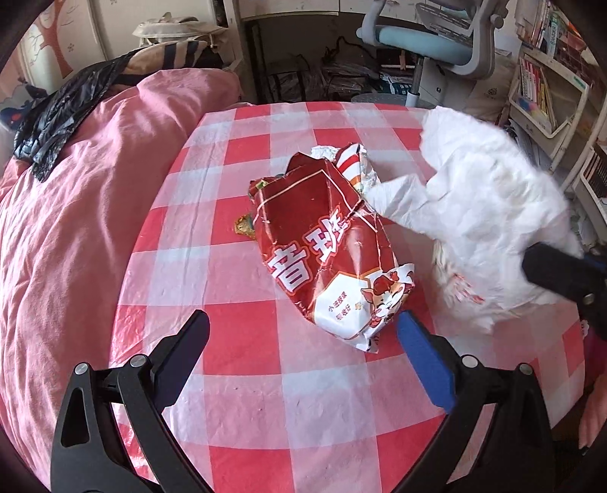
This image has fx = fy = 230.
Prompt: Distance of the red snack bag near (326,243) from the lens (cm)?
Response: 13.9

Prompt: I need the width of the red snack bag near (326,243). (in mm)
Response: 71

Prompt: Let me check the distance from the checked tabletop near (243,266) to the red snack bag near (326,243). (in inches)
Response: 3.1

